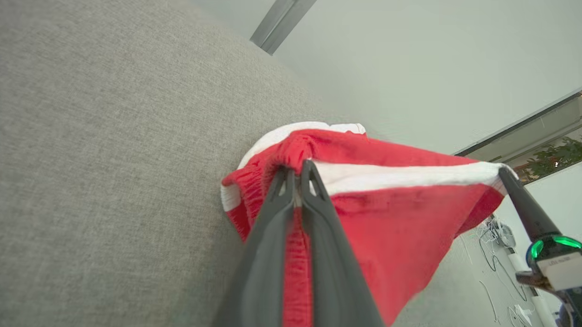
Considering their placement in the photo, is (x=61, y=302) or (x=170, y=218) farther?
(x=170, y=218)

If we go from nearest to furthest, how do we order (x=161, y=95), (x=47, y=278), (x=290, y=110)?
(x=47, y=278), (x=161, y=95), (x=290, y=110)

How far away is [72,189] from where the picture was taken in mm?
109

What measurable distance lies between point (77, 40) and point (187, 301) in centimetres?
18.3

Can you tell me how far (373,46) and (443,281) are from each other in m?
0.60

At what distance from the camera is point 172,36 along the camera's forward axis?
0.21m

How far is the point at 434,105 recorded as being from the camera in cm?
83.0

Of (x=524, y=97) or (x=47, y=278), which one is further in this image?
(x=524, y=97)

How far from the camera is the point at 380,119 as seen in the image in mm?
873

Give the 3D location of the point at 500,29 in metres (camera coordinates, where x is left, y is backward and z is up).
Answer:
(-0.606, -0.608, 0.387)

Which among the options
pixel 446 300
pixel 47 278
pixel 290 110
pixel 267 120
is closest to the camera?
pixel 47 278

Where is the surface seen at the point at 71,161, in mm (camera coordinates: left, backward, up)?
(114, -114, 1)

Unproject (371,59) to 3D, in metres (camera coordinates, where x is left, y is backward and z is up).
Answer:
(-0.246, -0.670, 0.317)

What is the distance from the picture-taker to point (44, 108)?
0.12 metres

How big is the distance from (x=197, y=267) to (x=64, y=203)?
74 mm

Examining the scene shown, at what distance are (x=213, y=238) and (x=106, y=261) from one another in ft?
0.18

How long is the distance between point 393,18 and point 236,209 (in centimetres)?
66.9

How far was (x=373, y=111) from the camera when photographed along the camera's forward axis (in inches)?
33.16

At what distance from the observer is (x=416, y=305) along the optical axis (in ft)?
0.86

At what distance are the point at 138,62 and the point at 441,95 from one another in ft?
3.03

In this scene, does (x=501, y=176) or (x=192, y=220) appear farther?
(x=501, y=176)

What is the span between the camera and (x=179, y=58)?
0.650 feet

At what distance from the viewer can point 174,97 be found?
17.4 cm
